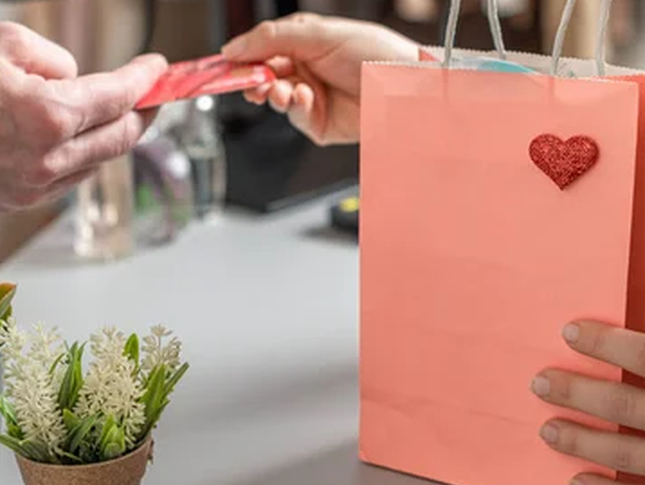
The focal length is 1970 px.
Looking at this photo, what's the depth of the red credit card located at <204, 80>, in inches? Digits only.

44.6

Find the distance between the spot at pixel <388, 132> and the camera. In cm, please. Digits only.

95.7

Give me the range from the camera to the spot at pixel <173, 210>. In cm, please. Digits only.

137.9

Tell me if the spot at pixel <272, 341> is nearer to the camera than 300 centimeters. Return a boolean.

true

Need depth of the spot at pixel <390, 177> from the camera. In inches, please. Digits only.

37.8

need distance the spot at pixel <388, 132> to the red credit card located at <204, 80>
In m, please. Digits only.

0.202

